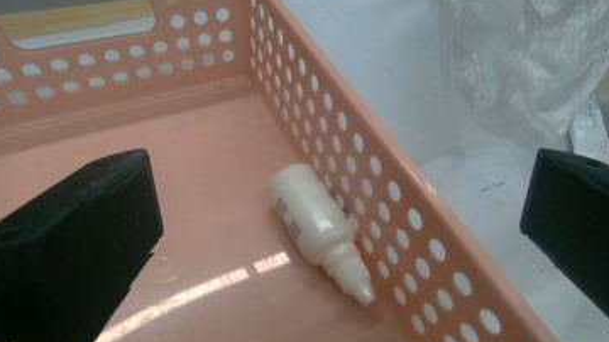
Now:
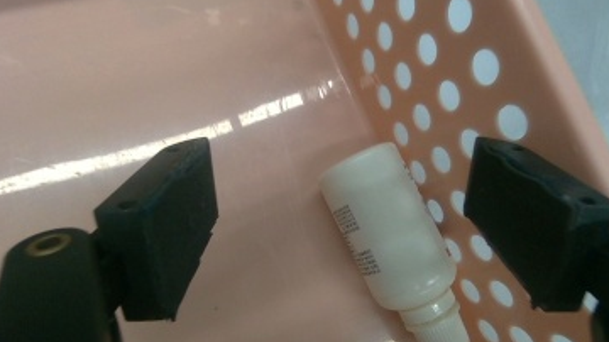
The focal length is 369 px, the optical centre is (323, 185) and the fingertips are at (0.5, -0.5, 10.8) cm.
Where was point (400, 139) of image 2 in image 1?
[316, 165]
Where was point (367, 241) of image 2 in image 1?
[293, 214]
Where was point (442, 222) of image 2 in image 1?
[344, 205]
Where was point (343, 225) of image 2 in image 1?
[280, 211]
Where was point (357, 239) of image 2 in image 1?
[288, 216]
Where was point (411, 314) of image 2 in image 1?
[326, 257]
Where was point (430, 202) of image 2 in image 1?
[337, 196]
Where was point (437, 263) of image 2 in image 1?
[336, 218]
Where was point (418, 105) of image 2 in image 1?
[316, 138]
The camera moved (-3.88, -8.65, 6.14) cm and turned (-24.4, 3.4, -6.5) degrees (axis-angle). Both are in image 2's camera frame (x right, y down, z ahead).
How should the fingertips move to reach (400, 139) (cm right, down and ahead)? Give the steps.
Same point in image 1: (316, 165)
Lens distortion: small
With the camera's turn undone = (316, 165) rotated by (24.4, -3.4, 6.5) degrees = (304, -9)
Parallax in y = -9 - 139 = -148 px
Pixels from centre = -9 - 185 = -194 px
Depth = (focal length * move down - pixels from centre * move ahead) / parallax = (369 * (-8.65) - (-194) * 6.14) / (-148) = (-3191.85 - (-1191.16)) / (-148) = -2000.69 / (-148) = 13.5 cm
Right of the camera = (x - centre x) * depth / focal length = (400 - 323) * 13.5 / 369 = 2.8 cm
Down from the camera = (y - centre y) * depth / focal length = (139 - 185) * 13.5 / 369 = -1.7 cm
Offset = (right, down, depth) - fingertips = (2.8, -1.7, 13.5) - (0.5, -0.5, 10.8) = (2.3, -1.2, 2.7) cm
Between the fingers? no
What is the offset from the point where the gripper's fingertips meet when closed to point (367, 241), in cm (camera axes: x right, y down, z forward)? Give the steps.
Same point in image 1: (293, 214)
Lens distortion: small
With the camera's turn undone = (293, 214) rotated by (24.4, -3.4, 6.5) degrees = (274, 46)
Parallax in y = 46 - 241 = -195 px
Pixels from centre = 46 - 185 = -139 px
Depth = (focal length * move down - pixels from centre * move ahead) / parallax = (369 * (-8.65) - (-139) * 6.14) / (-195) = (-3191.85 - (-853.46)) / (-195) = -2338.39 / (-195) = 12.0 cm
Right of the camera = (x - centre x) * depth / focal length = (367 - 323) * 12.0 / 369 = 1.4 cm
Down from the camera = (y - centre y) * depth / focal length = (241 - 185) * 12.0 / 369 = 1.8 cm
Offset = (right, down, depth) - fingertips = (1.4, 1.8, 12.0) - (0.5, -0.5, 10.8) = (0.9, 2.3, 1.2) cm
Between the fingers? no
